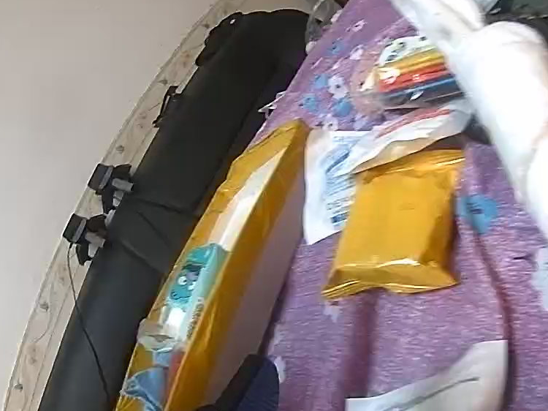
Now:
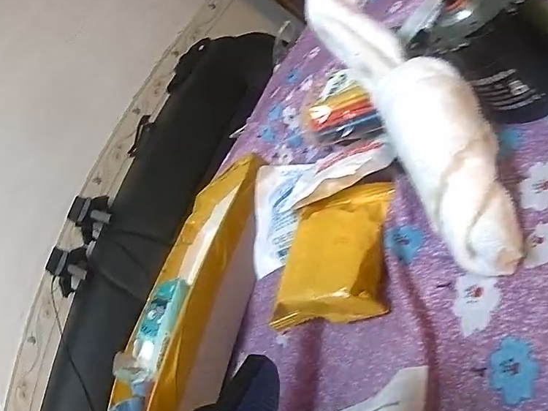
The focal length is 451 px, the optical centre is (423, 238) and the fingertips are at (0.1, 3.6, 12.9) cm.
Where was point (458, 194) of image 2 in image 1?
out of view
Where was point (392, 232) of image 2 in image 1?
[464, 200]
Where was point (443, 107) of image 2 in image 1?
[534, 72]
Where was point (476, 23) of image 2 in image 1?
out of view
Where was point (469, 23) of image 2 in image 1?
out of view
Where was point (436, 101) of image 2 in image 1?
[526, 65]
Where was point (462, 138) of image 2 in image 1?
out of view
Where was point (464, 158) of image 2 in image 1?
out of view
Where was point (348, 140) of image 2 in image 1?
[408, 107]
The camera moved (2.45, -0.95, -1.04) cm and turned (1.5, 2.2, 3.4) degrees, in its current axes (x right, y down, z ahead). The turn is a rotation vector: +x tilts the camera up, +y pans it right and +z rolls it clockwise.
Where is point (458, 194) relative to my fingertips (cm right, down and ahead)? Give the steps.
Same point in image 1: out of view, so can't triangulate
Estimated depth: about 16.9 cm
Right of the camera = (x - centre x) * depth / focal length = (458 - 423) * 16.9 / 451 = 1.3 cm
Down from the camera = (y - centre y) * depth / focal length = (194 - 238) * 16.9 / 451 = -1.6 cm
Offset = (right, down, depth) - fingertips = (1.3, -1.6, 16.9) - (0.1, 3.6, 12.9) = (1.2, -5.2, 4.0) cm
Would closing now pinch that exact spot? no
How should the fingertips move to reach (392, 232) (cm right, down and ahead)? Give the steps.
Same point in image 1: (464, 200)
Lens distortion: small
Without the rotation = (464, 200) rotated by (-1.5, -2.2, -3.4) degrees = (445, 210)
Parallax in x = 445 - 392 = 53 px
Pixels from centre = 445 - 423 = 22 px
Depth = (focal length * move right - pixels from centre * move ahead) / parallax = (451 * 2.45 - 22 * (-1.04)) / 53 = (1104.95 - (-22.88)) / 53 = 1127.83 / 53 = 21.3 cm
Right of the camera = (x - centre x) * depth / focal length = (392 - 423) * 21.3 / 451 = -1.5 cm
Down from the camera = (y - centre y) * depth / focal length = (232 - 238) * 21.3 / 451 = -0.3 cm
Offset = (right, down, depth) - fingertips = (-1.5, -0.3, 21.3) - (0.1, 3.6, 12.9) = (-1.6, -3.9, 8.4) cm
Would closing now pinch that exact spot? no
